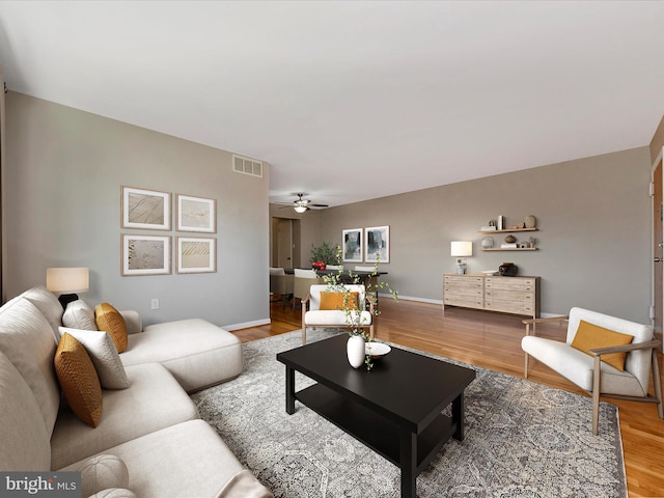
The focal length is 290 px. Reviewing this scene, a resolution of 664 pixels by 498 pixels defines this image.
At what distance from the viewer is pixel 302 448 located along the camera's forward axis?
1751 millimetres

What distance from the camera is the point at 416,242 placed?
7.00 meters

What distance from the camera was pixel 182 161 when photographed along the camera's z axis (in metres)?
3.80

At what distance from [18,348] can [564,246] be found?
6.44m

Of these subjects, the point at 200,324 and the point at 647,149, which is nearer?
the point at 200,324

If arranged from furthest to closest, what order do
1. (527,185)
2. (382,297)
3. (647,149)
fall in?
(382,297) > (527,185) > (647,149)

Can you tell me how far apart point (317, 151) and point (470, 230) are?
3.75 m

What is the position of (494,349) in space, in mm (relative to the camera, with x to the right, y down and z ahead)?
(1986, 1225, 3488)

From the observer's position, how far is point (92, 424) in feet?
4.28

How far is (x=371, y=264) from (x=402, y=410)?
21.8 feet

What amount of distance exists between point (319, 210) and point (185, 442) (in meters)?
8.46

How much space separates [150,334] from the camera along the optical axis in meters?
2.62

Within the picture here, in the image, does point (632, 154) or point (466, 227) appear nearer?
point (632, 154)

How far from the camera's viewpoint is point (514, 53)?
2170mm

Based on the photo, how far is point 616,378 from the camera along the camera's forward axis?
192 centimetres

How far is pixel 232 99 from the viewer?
2.82 m

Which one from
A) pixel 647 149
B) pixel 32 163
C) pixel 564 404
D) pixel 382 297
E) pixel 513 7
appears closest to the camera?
pixel 513 7

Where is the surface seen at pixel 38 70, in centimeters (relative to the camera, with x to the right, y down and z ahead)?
(-246, -151, 240)

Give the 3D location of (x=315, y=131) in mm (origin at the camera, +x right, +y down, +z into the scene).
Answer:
(-200, -1466, 3551)

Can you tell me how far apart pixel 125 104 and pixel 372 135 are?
2.76m

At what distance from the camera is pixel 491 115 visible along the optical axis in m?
3.13

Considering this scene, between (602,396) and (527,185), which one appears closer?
(602,396)

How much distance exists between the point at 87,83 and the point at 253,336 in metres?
3.25
